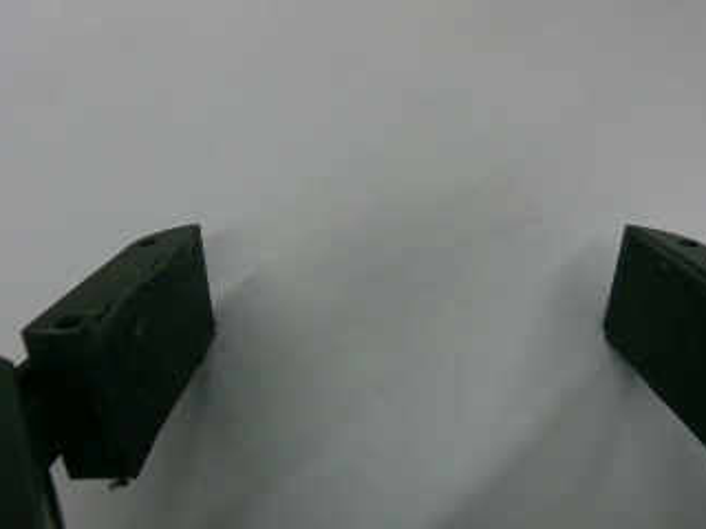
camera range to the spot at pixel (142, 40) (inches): 5.3
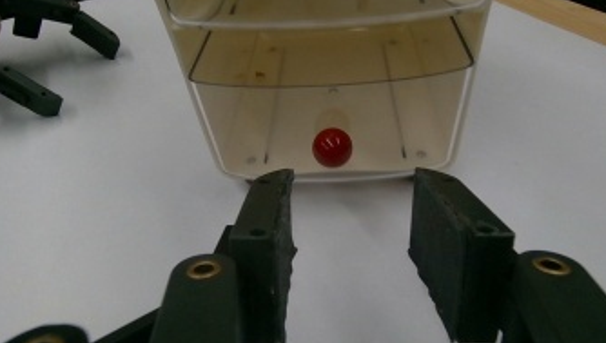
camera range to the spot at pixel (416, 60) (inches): 6.6
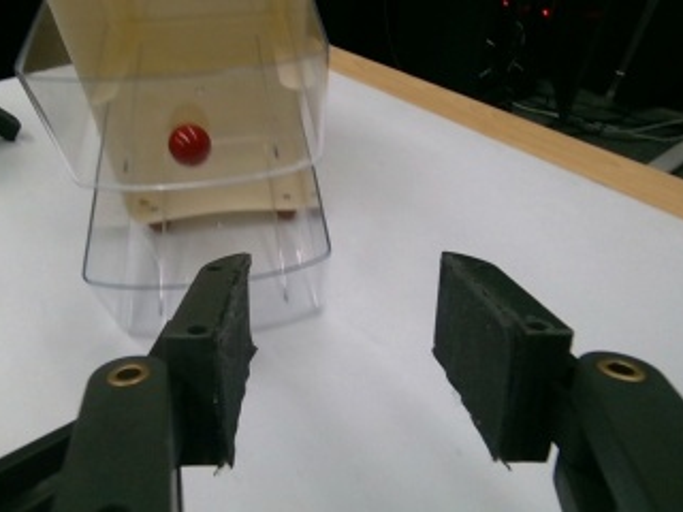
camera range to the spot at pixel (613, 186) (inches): 15.6
